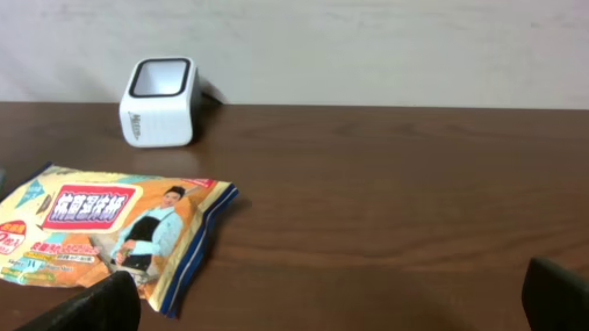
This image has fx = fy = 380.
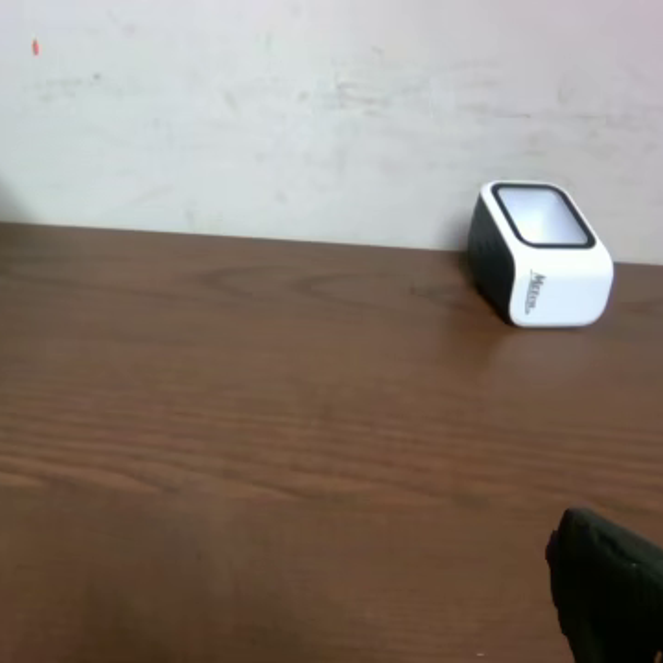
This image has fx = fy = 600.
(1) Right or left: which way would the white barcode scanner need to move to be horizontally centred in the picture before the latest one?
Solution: Right.
